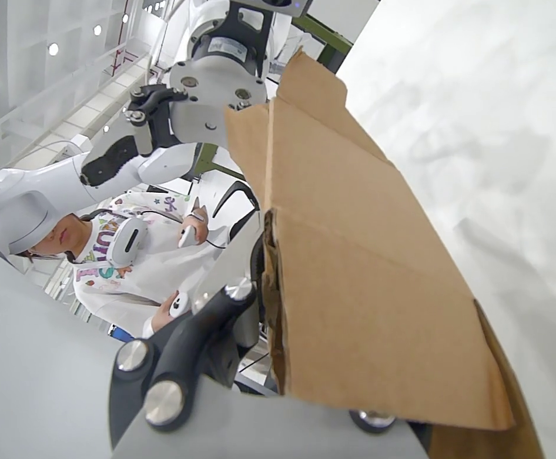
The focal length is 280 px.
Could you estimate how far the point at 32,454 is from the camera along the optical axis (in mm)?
340

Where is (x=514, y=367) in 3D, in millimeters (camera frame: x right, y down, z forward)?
(154, 90, 174)

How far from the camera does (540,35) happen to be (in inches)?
7.78

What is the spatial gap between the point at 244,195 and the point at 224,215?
0.426 feet

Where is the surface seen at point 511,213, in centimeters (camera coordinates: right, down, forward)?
(17.5, -1.2, 19.8)

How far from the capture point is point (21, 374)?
340 millimetres

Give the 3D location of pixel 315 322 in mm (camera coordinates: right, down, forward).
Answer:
(8, 20, 63)

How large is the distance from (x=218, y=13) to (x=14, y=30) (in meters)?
6.016

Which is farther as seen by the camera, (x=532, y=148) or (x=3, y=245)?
(x=3, y=245)

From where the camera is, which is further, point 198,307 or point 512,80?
point 512,80

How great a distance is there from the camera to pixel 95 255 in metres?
0.863

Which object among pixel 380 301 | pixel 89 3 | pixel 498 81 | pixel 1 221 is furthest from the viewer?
pixel 89 3

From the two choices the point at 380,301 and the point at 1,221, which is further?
the point at 1,221

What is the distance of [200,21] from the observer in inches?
8.48

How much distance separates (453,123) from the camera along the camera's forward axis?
0.868ft

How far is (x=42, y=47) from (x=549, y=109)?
669.2 cm

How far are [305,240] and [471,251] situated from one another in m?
0.210

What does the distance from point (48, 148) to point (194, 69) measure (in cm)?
654.1

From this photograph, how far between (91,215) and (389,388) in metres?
1.051

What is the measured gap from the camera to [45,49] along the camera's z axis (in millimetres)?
4441

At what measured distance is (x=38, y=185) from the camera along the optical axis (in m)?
0.453

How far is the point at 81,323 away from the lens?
17.85 inches

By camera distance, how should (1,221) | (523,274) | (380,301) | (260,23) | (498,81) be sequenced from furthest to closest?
(1,221), (498,81), (260,23), (523,274), (380,301)
